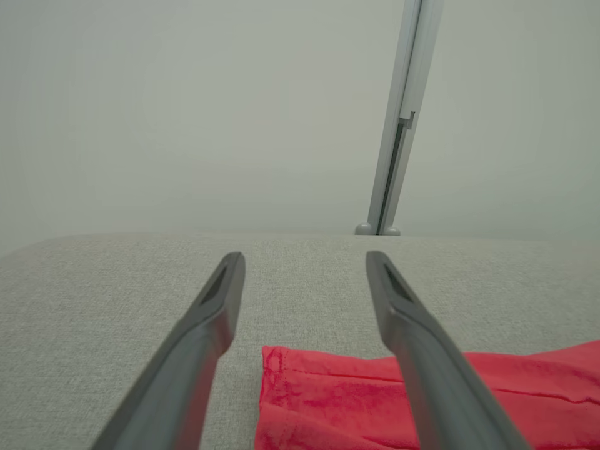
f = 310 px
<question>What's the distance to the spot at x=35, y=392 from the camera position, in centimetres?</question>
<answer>Around 20 cm.</answer>
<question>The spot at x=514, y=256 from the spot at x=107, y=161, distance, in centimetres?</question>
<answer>Around 79 cm, point to point.</answer>
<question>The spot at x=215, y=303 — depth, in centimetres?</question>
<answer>Roughly 8 cm.</answer>
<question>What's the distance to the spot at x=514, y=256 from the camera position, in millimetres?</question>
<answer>Roughly 390 mm from the viewpoint.</answer>
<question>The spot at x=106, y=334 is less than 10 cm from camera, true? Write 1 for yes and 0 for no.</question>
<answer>0</answer>
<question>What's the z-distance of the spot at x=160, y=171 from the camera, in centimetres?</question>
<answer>The depth is 70 cm.</answer>
